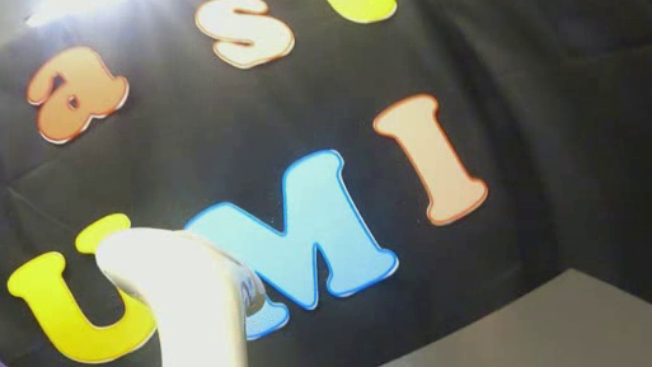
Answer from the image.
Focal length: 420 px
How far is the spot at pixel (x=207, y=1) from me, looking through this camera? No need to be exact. 86 cm, roughly.
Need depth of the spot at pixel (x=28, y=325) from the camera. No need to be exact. Roughly 66 cm.
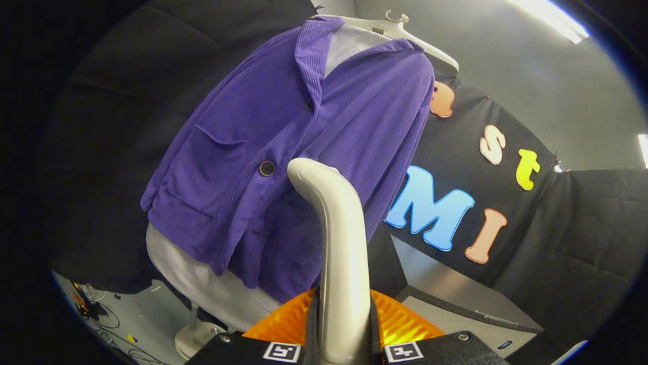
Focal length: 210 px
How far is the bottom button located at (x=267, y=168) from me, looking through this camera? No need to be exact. 28 cm, roughly.
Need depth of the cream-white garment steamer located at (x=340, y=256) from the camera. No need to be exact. Roughly 12 cm.
